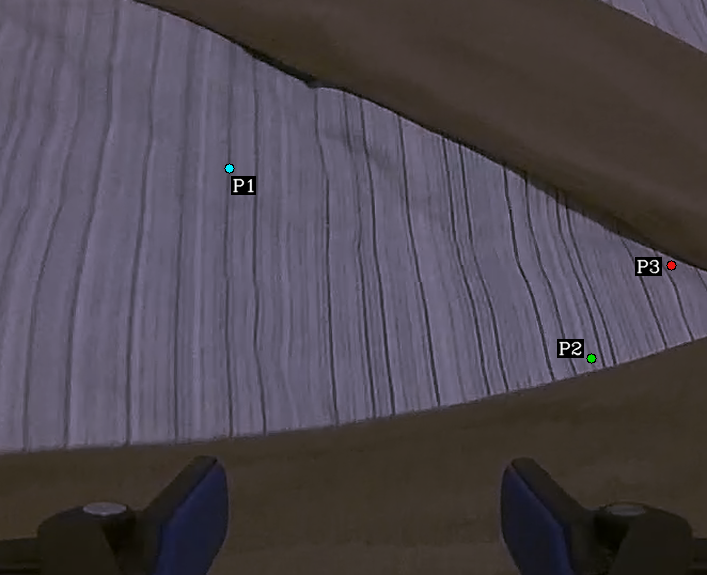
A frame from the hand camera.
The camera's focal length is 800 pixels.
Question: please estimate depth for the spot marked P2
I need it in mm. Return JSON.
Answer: {"result_mm": 410}

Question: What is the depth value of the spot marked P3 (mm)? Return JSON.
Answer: {"result_mm": 452}

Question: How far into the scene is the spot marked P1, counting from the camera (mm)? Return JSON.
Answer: {"result_mm": 443}

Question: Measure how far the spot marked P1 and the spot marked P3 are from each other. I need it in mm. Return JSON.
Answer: {"result_mm": 266}

